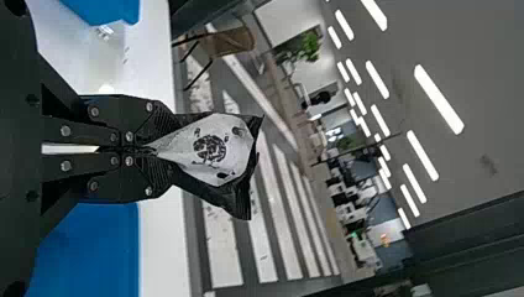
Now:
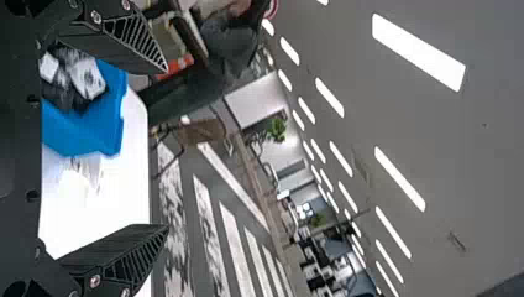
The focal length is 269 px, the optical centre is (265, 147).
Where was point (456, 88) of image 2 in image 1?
out of view
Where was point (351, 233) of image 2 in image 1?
[379, 156]
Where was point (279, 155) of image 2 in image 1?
[312, 76]
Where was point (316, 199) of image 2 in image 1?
[347, 124]
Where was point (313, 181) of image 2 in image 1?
[345, 104]
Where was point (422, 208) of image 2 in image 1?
[458, 130]
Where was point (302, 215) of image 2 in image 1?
[331, 138]
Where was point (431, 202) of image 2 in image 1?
[470, 123]
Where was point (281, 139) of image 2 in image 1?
[314, 58]
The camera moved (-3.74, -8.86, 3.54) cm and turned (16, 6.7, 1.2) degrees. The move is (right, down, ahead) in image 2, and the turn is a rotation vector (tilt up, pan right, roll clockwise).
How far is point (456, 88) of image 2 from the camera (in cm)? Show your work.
Match in image 1: out of view, so can't triangulate
Depth by eye ≈ 224.4 cm
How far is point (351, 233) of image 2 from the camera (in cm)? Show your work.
Match in image 1: (379, 156)
Lens distortion: small
Without the rotation = (379, 156) rotated by (-16, -6.7, -1.2) degrees = (349, 230)
Shift in y = 230 - 233 = -3 px, too small to triangulate
Depth by eye ≈ 722.5 cm
